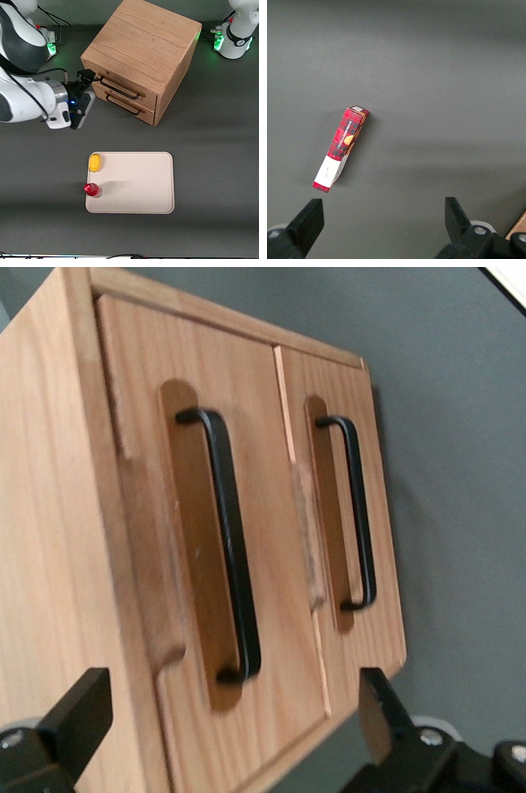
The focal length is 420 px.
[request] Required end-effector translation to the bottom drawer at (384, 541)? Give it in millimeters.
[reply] To touch the bottom drawer at (384, 541), the robot must shift its gripper 136 mm right, 8 mm up and 273 mm forward.
